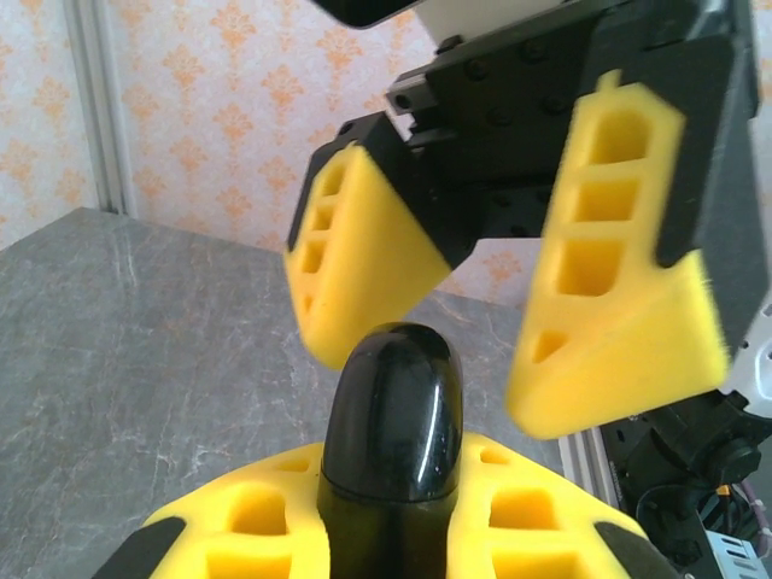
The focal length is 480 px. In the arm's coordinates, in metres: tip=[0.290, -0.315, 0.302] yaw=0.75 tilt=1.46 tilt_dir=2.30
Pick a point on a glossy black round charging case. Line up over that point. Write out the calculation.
Glossy black round charging case: pixel (391, 416)
Spot straight below the gripper: (386, 466)
Gap right in the picture ≈ -0.004 m
Gap up in the picture ≈ -0.015 m (measured parallel to the ground, though from here the point appears above the landing spot)
Picture right, in the arm's axes = (cos(yaw), sin(yaw)) = (cos(0.75), sin(0.75)) = (0.732, 0.682)
Picture up, in the arm's axes = (-sin(yaw), cos(yaw)) = (-0.682, 0.732)
Move = gap right · picture right + gap up · picture up = -0.004 · (0.732, 0.682) + (-0.015) · (-0.682, 0.732) = (0.007, -0.014) m
Target = tip + move = (0.290, -0.315) + (0.007, -0.014) = (0.297, -0.329) m
Length of the move = √(0.007² + (-0.014)²) = 0.016 m
Lined up before the move (within 0.02 m)? 0.016 < 0.02, so yes
